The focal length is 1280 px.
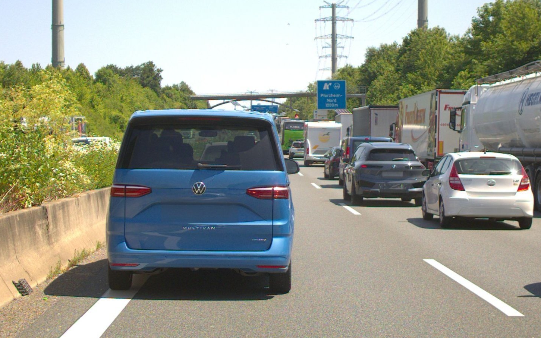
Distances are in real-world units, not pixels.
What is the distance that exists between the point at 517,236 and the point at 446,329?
470 inches

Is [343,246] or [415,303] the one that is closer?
[415,303]

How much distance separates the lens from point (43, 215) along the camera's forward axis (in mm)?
14240

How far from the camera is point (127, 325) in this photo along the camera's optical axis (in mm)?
10731

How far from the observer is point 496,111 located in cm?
3873

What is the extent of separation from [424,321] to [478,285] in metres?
3.19

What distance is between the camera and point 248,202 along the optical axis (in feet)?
40.5

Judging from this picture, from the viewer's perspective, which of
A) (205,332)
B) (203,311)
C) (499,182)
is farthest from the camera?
(499,182)

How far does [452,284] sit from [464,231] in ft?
30.4

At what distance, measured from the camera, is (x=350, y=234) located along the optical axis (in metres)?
22.3

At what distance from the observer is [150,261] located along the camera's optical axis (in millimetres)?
12284

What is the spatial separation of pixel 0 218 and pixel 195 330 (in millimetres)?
3060

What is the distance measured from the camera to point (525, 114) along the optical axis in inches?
1361

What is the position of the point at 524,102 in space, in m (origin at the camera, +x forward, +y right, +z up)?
(34.91, 6.92, 1.81)

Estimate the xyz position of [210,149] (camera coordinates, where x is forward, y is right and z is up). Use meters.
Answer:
(12.38, -0.58, 0.18)

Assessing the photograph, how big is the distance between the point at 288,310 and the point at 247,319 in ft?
2.28

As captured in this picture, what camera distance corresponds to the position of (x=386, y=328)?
1077cm

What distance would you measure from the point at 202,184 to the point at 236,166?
0.38 meters

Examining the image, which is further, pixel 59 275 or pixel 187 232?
pixel 59 275

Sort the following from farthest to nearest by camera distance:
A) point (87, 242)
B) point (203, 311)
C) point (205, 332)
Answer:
point (87, 242) → point (203, 311) → point (205, 332)

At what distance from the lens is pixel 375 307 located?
1223cm

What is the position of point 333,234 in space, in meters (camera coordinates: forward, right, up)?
(22.29, 1.10, -1.13)
